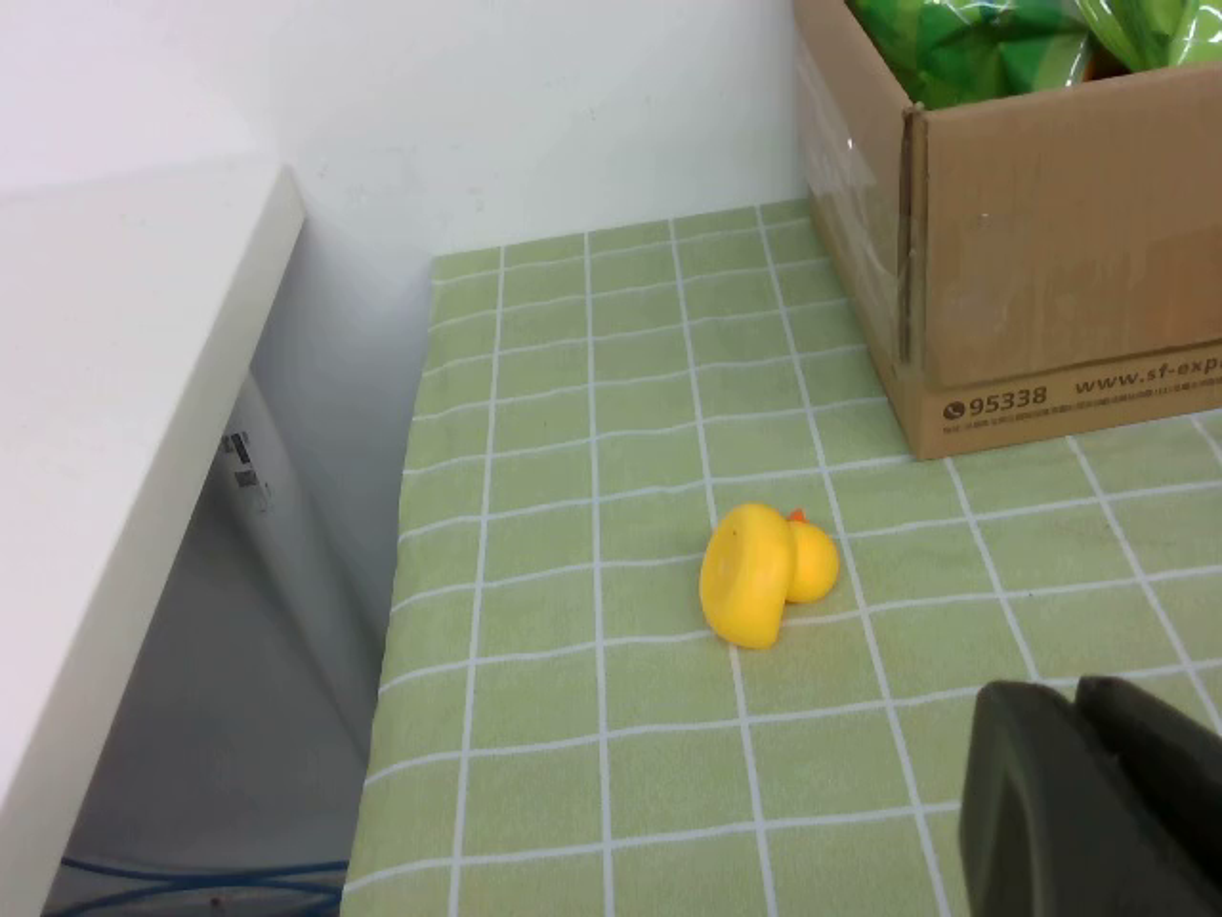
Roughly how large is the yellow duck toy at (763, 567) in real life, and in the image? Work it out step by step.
Real size ~ 5.1 cm
Edges: (709, 622), (809, 522)
Apparent size = sqrt((809 - 709)**2 + (622 - 522)**2) = 141 px
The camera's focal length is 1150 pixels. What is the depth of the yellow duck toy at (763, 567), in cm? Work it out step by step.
Distance = focal length * real size / apparent size = 1150 * 5.1 / 141 = 41.6 cm
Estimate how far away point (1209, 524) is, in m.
0.415
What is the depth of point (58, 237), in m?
0.607
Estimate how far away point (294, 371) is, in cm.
71.0
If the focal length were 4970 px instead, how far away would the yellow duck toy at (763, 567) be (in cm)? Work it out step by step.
Distance = focal length * real size / apparent size = 4970 * 5.1 / 141 = 179.8 cm
